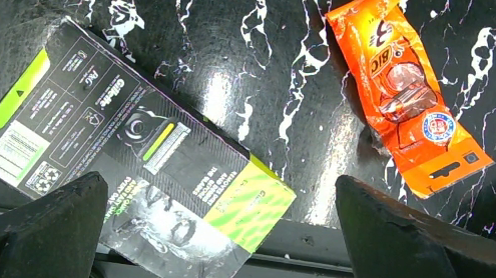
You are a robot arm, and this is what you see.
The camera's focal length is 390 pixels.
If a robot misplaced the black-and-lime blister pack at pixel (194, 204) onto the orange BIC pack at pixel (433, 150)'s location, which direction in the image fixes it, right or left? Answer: Left.
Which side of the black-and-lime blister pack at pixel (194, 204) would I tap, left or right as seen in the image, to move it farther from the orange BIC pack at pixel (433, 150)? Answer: Right.
